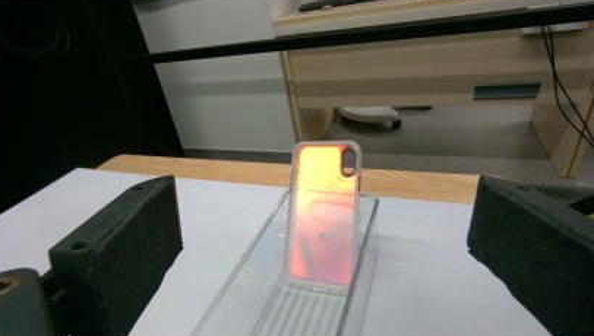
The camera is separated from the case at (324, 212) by 1.1 feet.
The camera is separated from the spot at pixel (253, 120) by 5.6 feet.
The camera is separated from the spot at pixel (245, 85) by 5.3 feet.
